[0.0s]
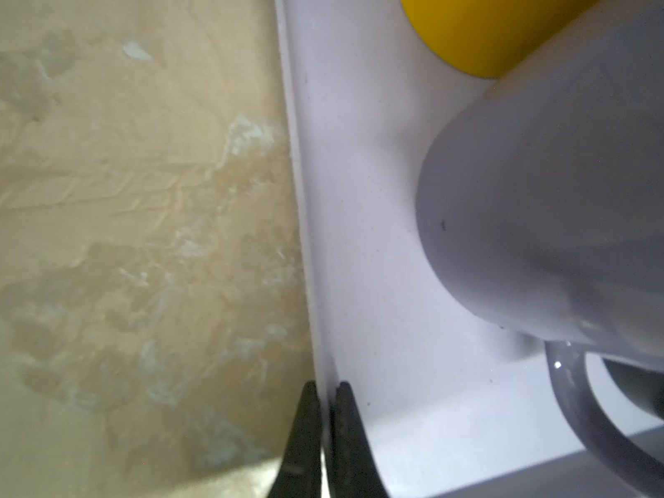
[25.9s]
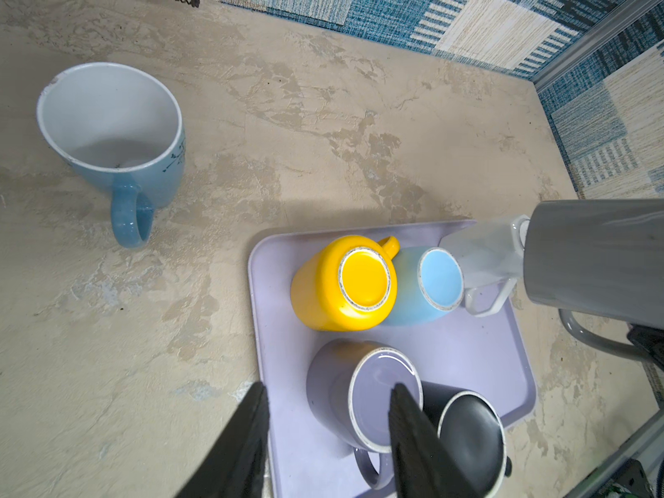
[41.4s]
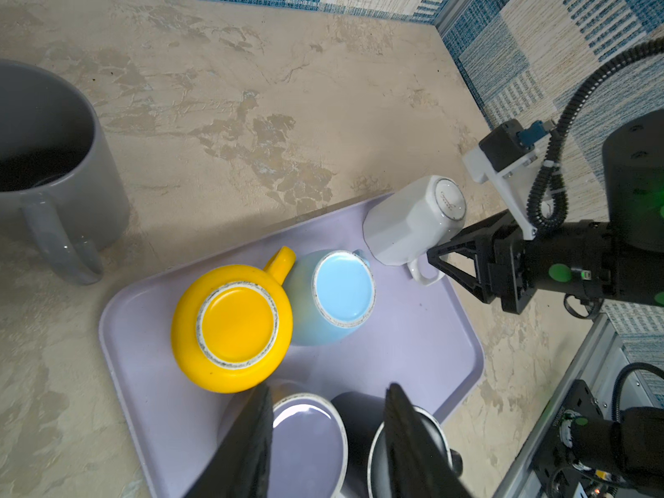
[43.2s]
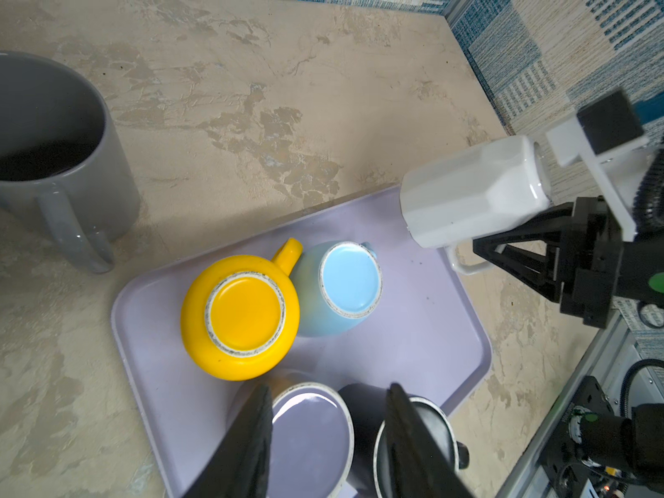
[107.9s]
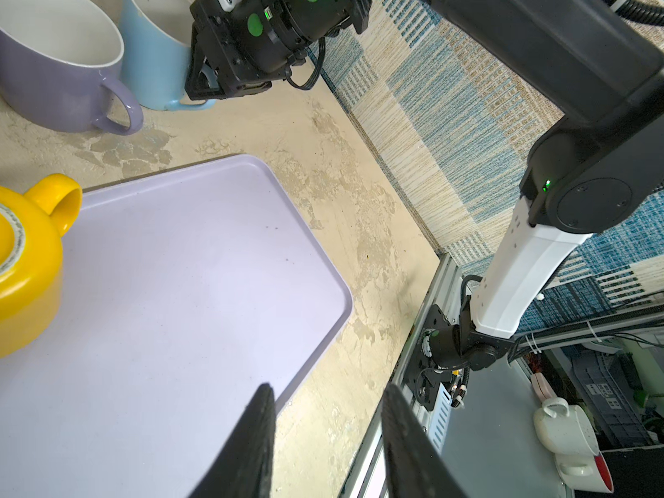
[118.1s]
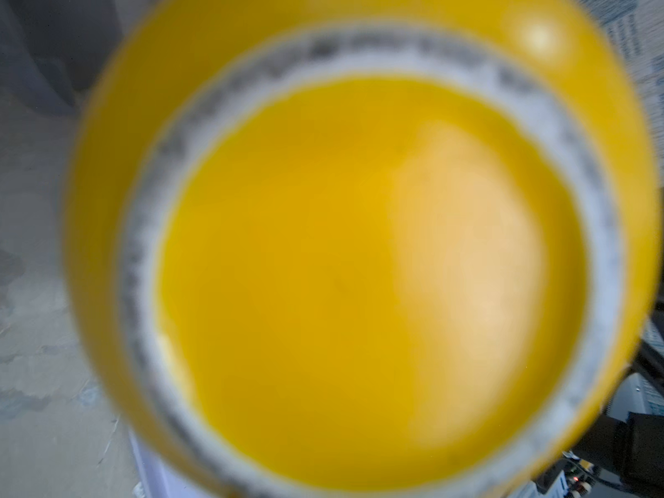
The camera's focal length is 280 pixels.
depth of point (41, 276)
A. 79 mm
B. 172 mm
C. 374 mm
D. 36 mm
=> B. 172 mm
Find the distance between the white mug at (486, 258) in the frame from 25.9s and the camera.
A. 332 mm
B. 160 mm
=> A. 332 mm
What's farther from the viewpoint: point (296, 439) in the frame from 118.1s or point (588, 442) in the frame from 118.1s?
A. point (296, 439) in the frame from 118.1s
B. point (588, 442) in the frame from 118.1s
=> B. point (588, 442) in the frame from 118.1s
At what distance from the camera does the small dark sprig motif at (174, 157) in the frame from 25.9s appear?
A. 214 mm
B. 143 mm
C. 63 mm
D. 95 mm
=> A. 214 mm
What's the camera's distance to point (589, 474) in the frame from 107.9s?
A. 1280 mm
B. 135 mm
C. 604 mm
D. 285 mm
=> C. 604 mm
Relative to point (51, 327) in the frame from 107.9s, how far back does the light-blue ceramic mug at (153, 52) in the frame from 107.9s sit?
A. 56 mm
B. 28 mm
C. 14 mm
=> A. 56 mm
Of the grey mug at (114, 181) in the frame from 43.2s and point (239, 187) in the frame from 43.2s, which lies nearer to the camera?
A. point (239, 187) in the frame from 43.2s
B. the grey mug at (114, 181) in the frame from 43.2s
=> B. the grey mug at (114, 181) in the frame from 43.2s
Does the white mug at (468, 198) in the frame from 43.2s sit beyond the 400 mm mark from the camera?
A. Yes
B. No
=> B. No
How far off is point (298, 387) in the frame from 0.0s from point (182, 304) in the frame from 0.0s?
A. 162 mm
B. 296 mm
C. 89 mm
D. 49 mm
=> D. 49 mm
